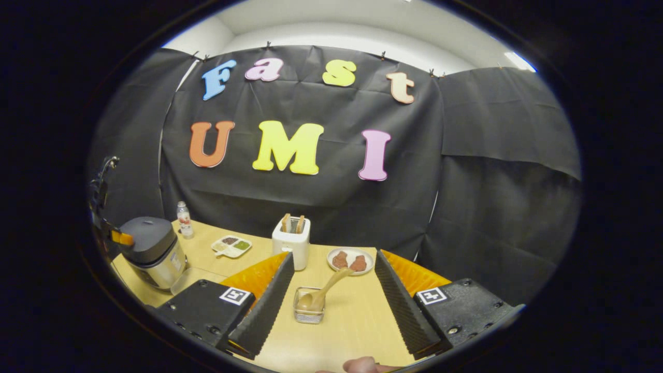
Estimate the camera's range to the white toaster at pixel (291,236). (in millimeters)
~533 millimeters
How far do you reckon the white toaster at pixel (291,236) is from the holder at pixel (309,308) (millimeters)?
~285 millimeters
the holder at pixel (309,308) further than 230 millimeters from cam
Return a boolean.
True
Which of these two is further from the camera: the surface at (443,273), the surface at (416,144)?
The surface at (416,144)
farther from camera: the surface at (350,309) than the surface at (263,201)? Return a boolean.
False
